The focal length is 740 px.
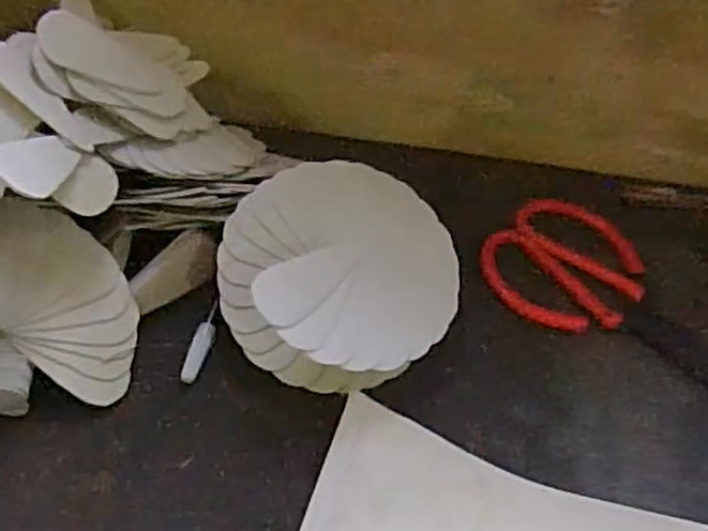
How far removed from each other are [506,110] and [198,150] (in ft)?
0.683

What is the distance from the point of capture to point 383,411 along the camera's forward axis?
1.311ft

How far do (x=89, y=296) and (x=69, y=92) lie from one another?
4.34 inches

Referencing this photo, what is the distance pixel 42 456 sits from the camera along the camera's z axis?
381 mm

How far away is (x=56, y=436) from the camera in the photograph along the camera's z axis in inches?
15.31

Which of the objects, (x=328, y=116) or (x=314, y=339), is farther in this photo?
(x=328, y=116)

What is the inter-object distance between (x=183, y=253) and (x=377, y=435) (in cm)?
15.5

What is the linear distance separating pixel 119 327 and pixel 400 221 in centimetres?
17.2

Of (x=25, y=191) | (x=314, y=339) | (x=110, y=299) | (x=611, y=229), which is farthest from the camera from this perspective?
(x=611, y=229)

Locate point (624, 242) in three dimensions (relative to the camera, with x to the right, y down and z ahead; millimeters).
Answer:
(175, -15, 485)

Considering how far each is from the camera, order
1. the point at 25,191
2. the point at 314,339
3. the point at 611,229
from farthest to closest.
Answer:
the point at 611,229
the point at 314,339
the point at 25,191

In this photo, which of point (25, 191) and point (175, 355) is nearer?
point (25, 191)

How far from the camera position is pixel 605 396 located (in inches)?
16.84

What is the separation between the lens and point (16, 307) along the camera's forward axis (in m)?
0.384

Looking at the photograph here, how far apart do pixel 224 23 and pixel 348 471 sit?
0.300 metres

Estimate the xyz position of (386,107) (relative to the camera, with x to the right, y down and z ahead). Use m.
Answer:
(0.022, -0.110, 0.519)

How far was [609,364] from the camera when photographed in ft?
1.444

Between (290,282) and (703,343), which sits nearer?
(290,282)

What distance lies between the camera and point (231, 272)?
0.416 meters

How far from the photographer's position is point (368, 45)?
0.495 metres

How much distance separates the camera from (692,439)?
0.414 m

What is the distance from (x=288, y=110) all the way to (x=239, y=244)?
147 millimetres

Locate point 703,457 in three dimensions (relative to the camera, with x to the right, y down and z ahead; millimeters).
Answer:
(190, 105, 409)
